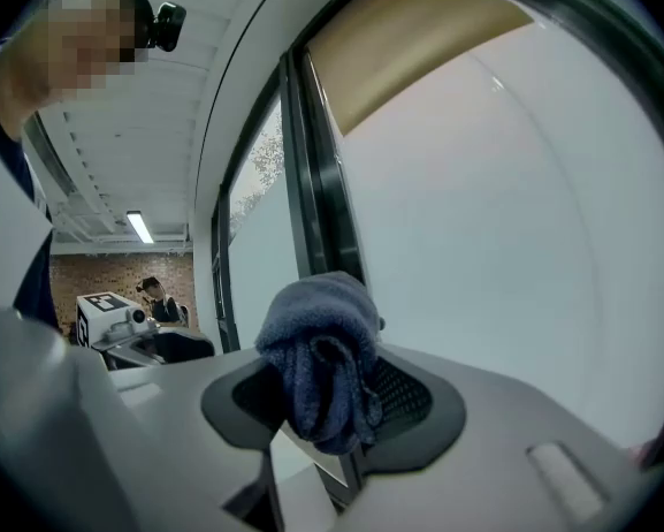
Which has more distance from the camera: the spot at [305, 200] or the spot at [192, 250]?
spot at [192, 250]

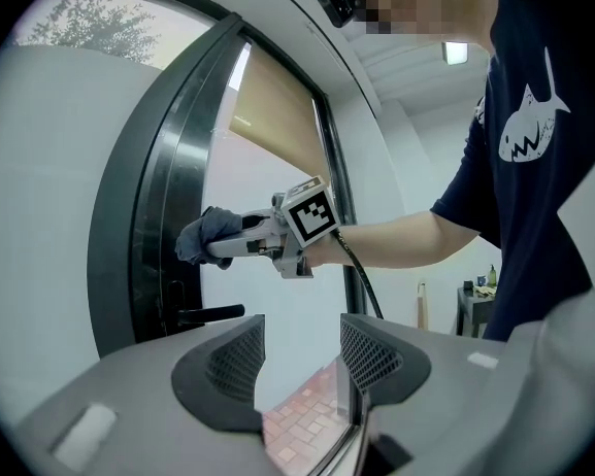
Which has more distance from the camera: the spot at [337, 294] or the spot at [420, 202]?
spot at [420, 202]

